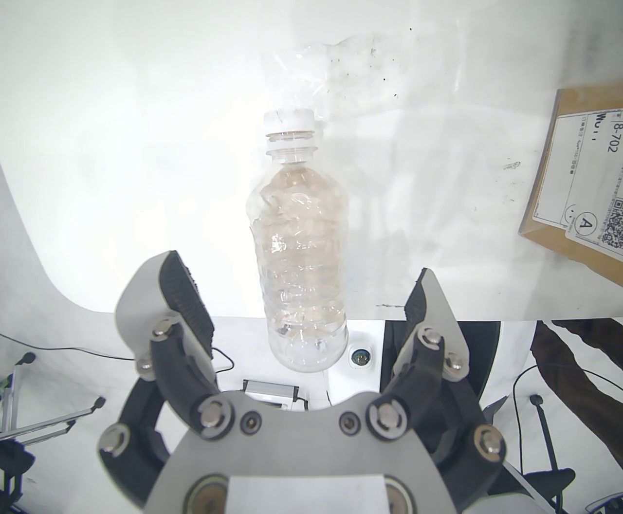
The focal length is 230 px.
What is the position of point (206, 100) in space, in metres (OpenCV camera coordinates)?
(-0.068, -0.112, 0.159)

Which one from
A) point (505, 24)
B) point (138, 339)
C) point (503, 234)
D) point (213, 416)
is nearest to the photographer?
point (213, 416)

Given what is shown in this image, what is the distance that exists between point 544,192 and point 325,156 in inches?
6.72

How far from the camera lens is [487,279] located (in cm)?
21.0

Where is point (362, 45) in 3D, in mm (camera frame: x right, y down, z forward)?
(38, -137, 141)

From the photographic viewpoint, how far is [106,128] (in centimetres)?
16.9

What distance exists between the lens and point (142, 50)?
14.6 centimetres

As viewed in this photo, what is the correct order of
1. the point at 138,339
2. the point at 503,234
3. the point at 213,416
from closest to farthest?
the point at 213,416
the point at 138,339
the point at 503,234

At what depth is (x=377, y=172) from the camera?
17.5 cm

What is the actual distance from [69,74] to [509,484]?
891 millimetres

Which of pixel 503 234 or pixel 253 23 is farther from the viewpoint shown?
pixel 503 234

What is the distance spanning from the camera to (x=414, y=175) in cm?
17.4

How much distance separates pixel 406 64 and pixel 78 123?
9.71 inches

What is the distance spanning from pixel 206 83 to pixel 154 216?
0.115 meters

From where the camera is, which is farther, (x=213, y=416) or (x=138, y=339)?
(x=138, y=339)

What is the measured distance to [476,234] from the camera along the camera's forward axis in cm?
19.2

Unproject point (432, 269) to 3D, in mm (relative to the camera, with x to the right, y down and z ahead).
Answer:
(118, 9, 208)

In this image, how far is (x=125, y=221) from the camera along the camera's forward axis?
0.202m

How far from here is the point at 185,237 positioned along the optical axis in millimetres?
206

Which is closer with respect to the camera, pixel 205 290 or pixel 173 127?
pixel 173 127

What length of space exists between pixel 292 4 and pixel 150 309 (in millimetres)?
191

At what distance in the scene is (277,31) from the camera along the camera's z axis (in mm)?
140

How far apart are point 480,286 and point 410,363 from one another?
0.185 meters
